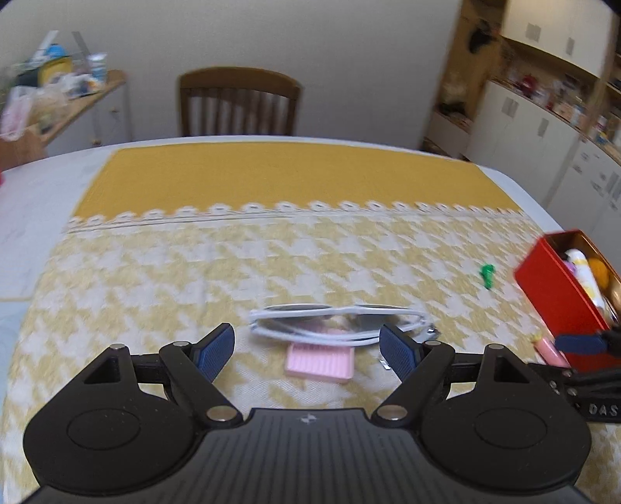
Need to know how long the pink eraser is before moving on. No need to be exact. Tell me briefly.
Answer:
Physically, the pink eraser is about 2 inches in length.
